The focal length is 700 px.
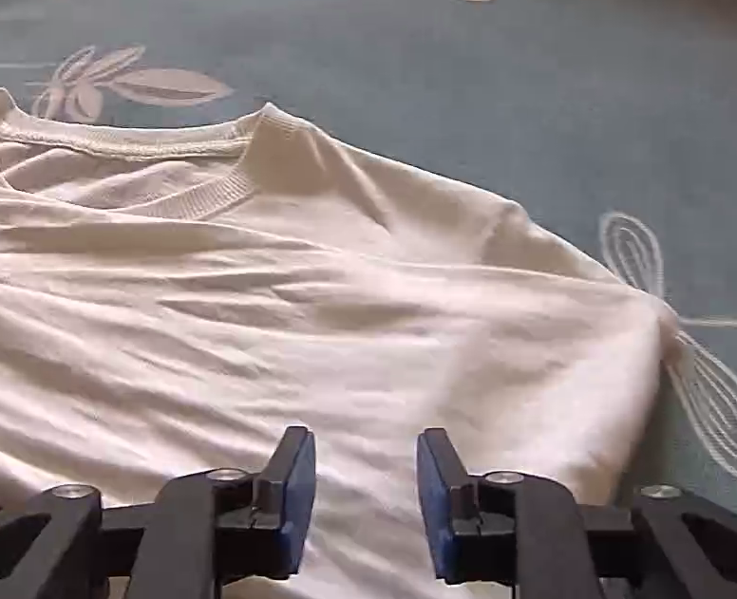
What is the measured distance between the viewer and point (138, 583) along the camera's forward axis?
0.070 meters

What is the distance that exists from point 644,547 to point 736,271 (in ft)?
0.755

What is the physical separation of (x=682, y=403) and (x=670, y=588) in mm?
173

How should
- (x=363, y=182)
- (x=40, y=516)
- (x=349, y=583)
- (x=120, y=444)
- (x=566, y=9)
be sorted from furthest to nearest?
(x=566, y=9) > (x=363, y=182) > (x=120, y=444) > (x=349, y=583) > (x=40, y=516)

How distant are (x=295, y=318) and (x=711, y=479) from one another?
14.8 centimetres

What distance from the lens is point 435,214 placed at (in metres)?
0.274

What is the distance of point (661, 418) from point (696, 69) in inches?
10.22

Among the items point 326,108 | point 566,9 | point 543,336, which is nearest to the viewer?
point 543,336

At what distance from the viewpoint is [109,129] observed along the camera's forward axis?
1.039 feet

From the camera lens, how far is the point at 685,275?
0.268m

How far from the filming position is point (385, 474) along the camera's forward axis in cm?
18.9

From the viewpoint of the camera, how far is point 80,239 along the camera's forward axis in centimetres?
25.7

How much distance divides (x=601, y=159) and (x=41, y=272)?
248 millimetres

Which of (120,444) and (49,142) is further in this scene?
(49,142)

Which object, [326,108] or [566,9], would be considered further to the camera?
[566,9]

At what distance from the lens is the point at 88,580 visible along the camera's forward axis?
0.254ft

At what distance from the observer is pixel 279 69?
35.6cm

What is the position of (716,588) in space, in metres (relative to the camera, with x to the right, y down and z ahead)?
(0.037, 0.031, 0.064)

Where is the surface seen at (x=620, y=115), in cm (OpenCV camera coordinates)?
(13.1, -9.5, 34.1)

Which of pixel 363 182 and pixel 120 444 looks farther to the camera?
pixel 363 182

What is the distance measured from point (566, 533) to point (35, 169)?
0.953 feet

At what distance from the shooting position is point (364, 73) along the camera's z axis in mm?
355

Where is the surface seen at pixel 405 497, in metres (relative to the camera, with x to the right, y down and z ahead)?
(0.010, 0.053, 0.183)
